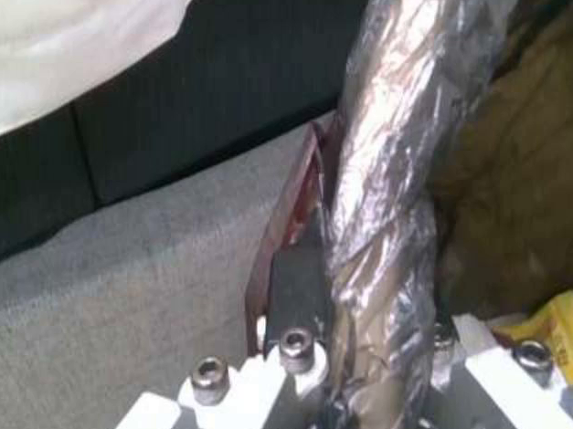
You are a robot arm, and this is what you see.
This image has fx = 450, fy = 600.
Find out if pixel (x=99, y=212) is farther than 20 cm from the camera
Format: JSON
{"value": true}

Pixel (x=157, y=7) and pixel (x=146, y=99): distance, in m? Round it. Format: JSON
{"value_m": 0.09}

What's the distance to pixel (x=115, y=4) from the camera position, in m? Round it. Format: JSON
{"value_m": 0.17}

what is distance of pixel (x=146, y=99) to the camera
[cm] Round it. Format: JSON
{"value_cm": 26}

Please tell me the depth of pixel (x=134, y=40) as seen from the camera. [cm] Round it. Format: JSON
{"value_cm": 19}

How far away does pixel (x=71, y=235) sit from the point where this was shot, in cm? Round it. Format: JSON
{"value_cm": 28}

